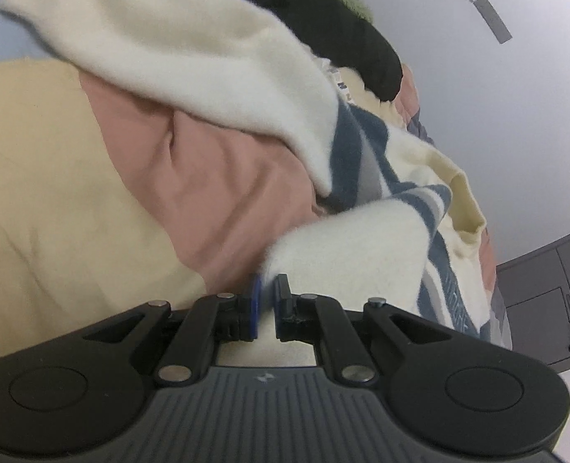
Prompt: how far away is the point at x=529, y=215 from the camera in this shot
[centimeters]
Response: 134.0 centimeters

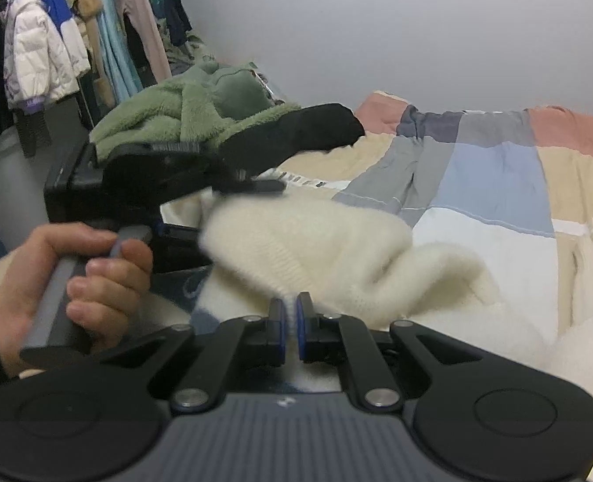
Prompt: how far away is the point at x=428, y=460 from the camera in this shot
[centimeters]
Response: 4.0 centimeters

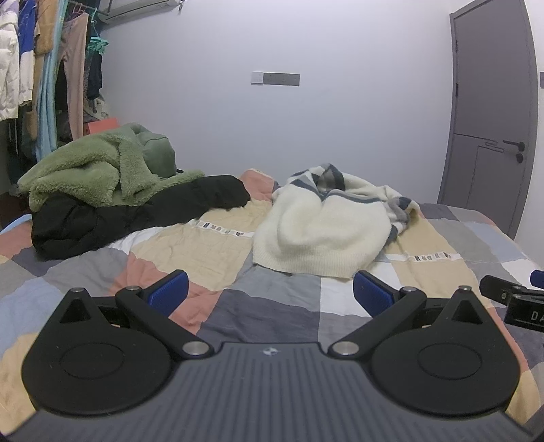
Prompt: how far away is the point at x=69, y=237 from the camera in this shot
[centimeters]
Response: 46.7 centimeters

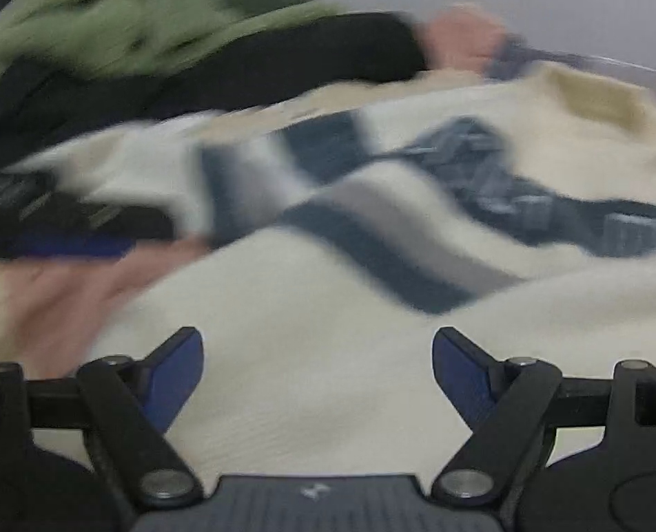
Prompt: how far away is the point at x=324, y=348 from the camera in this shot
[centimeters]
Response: 26.2 centimeters

